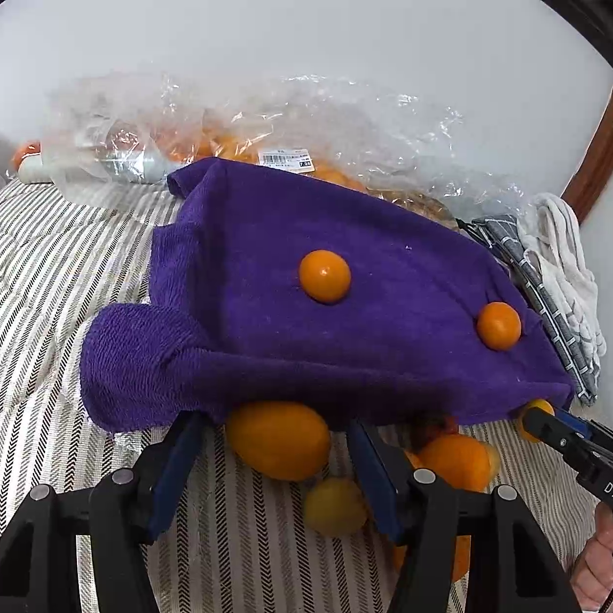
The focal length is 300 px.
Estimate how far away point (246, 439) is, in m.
0.105
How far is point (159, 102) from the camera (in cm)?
21.6
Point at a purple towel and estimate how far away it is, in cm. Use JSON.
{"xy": [230, 330], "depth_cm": 15.3}
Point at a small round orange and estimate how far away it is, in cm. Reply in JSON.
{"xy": [326, 277], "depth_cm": 16.8}
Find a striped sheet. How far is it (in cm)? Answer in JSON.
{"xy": [233, 547], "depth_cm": 9.4}
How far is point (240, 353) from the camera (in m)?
0.146
